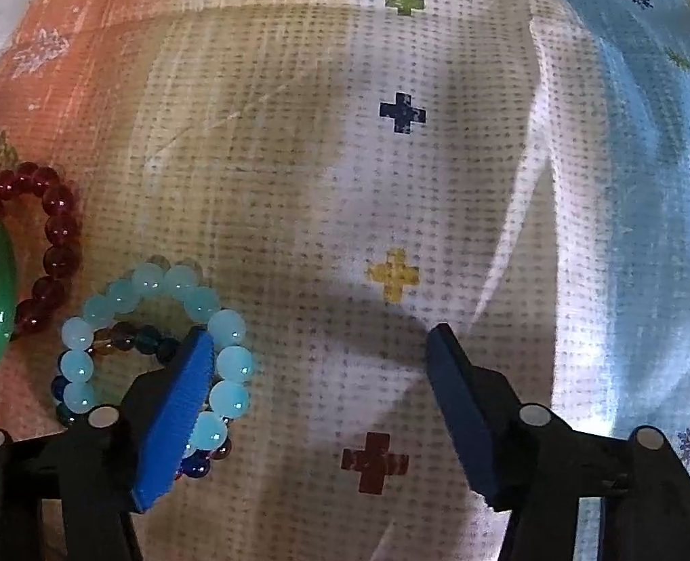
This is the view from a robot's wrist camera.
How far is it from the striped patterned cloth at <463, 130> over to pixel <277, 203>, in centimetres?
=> Around 6.9 centimetres.
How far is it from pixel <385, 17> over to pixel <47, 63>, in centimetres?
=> Around 16.9 centimetres.
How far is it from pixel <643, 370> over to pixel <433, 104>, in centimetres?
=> Around 12.5 centimetres.
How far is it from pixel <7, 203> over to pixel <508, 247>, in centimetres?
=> Around 20.0 centimetres.
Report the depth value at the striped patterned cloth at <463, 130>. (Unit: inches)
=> Around 5.3 inches.
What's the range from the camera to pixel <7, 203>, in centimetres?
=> Around 13.5 centimetres.
